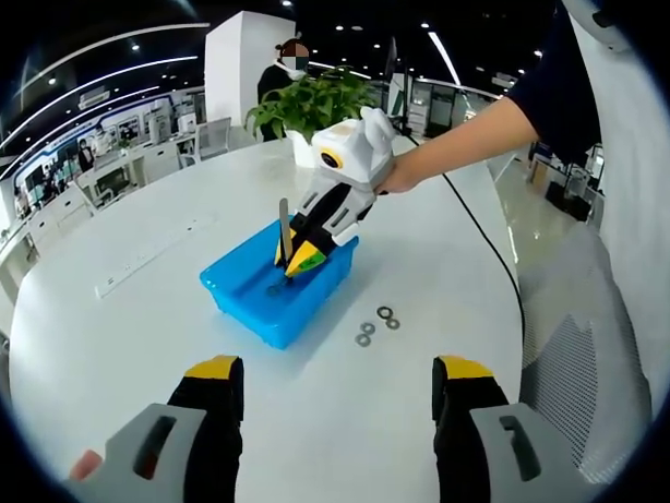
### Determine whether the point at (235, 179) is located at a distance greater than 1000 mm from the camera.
no

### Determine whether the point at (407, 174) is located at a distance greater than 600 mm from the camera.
no

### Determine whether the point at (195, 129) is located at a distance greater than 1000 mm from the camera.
yes

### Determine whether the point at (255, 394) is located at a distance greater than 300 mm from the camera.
no

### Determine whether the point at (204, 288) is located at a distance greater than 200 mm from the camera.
yes

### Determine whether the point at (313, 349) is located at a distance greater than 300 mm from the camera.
no

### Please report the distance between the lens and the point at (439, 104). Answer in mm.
4478 mm

